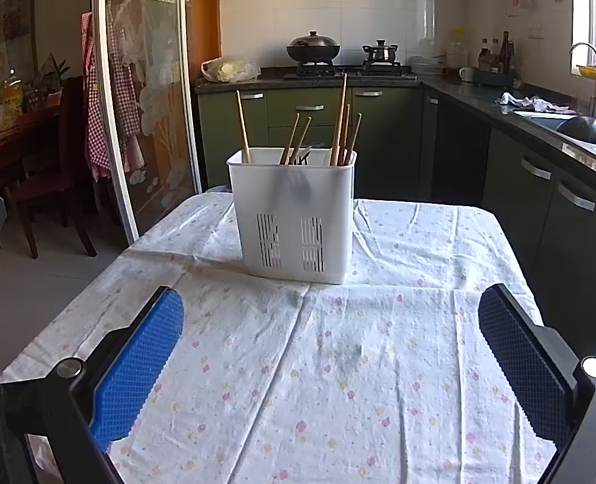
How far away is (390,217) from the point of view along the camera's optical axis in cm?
61.3

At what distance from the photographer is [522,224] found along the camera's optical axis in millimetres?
881

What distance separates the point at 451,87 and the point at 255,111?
106.8cm

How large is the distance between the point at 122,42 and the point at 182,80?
0.63 metres

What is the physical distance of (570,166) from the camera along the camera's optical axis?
0.62 m

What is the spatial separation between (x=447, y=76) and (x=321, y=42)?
0.85m

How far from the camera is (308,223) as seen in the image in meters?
0.42

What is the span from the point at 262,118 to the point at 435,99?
94.8 cm

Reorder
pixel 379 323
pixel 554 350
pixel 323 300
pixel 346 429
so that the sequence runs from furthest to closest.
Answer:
1. pixel 323 300
2. pixel 379 323
3. pixel 346 429
4. pixel 554 350

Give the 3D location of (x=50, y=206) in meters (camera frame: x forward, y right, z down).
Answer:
(2.381, -1.954, -0.203)

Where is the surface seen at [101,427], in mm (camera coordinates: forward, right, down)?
(67, -45, 44)

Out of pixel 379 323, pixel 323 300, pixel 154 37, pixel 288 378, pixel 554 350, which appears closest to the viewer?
pixel 554 350

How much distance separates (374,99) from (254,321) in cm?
175.3

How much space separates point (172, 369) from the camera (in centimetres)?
34.9

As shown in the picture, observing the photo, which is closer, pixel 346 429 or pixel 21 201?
pixel 346 429

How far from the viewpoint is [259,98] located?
6.226 feet

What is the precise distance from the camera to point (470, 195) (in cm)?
128.3

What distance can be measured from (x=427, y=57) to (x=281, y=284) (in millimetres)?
2352

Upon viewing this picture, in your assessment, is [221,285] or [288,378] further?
[221,285]

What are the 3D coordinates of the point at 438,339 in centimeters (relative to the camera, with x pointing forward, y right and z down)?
(36.4, 14.7, 10.8)

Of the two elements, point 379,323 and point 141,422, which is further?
point 379,323

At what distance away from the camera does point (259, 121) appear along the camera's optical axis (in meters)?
1.97

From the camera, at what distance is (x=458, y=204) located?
142.8cm
